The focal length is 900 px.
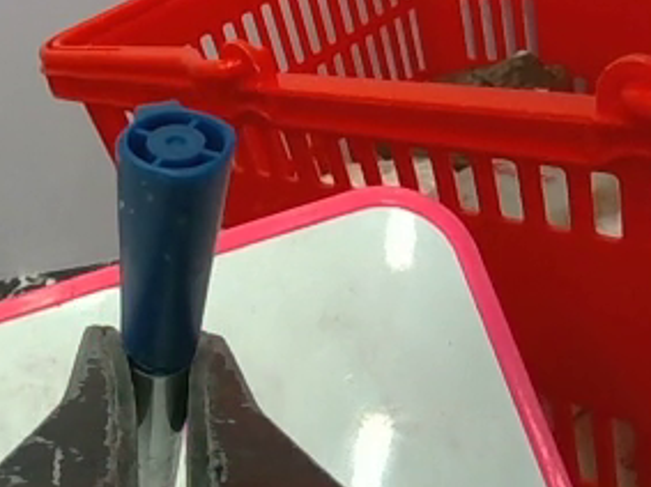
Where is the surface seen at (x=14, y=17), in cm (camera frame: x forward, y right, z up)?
(62.8, -22.5, 16.5)

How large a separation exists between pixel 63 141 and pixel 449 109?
47.3cm

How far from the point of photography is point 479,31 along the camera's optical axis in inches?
24.02

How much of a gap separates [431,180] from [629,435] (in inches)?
4.40

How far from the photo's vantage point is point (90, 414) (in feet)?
0.344

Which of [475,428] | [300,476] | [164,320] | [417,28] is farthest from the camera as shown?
[417,28]

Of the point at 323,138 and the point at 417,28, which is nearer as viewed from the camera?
the point at 323,138

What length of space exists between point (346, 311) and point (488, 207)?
0.262ft

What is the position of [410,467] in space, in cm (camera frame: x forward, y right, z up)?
(23.0, 2.0, -5.6)

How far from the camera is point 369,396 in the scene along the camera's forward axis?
0.773 ft

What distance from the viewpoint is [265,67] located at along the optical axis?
0.320 m

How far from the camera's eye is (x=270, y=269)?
0.807 feet

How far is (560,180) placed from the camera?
28.7cm

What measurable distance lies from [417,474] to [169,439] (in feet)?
0.353

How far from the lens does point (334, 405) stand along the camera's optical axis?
0.770 ft

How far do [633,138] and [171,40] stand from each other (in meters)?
0.284

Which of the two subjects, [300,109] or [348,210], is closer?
[348,210]

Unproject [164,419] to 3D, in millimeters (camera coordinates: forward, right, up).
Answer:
(132, -24, -26)

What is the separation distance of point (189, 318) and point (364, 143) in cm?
20.5

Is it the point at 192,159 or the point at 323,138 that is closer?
the point at 192,159

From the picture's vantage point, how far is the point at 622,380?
12.18 inches

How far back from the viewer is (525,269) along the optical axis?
30.8 centimetres

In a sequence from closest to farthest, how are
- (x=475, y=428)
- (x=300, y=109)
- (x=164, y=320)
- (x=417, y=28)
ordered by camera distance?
(x=164, y=320), (x=475, y=428), (x=300, y=109), (x=417, y=28)
